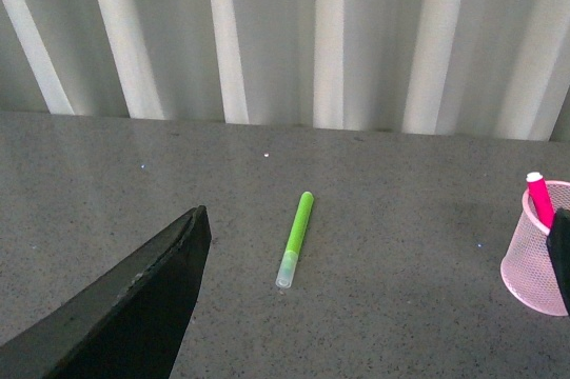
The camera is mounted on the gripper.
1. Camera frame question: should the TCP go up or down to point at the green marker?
down
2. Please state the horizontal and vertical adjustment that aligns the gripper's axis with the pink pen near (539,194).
16.5 centimeters right, then 15.2 centimeters down
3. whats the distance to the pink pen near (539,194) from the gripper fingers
30.5 centimeters
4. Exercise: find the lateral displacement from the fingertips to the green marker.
5.9 centimeters left
